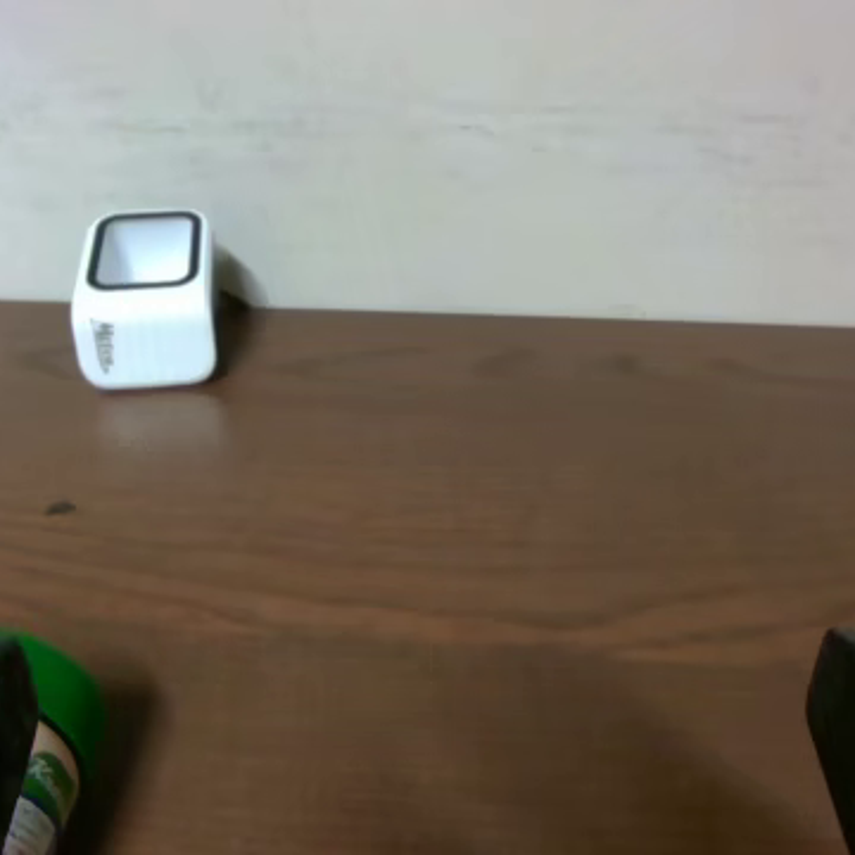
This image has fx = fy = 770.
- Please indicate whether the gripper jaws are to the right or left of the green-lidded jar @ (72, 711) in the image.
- Right
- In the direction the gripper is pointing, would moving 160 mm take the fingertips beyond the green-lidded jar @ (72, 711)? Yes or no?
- Yes
